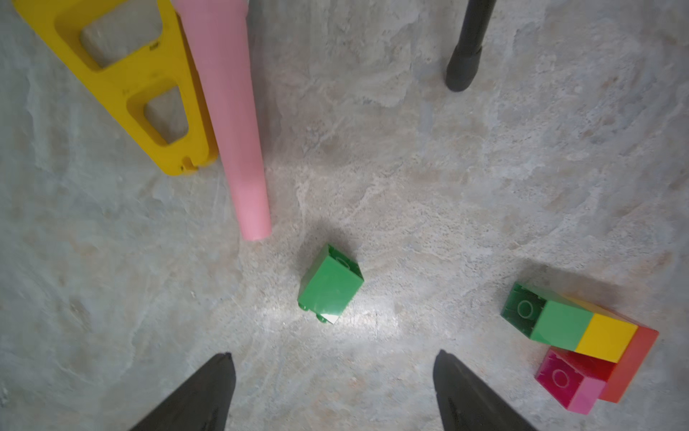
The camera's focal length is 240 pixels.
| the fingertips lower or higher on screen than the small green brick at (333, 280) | Lower. |
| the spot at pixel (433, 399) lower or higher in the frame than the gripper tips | Lower. |
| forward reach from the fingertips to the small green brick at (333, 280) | 7cm. |
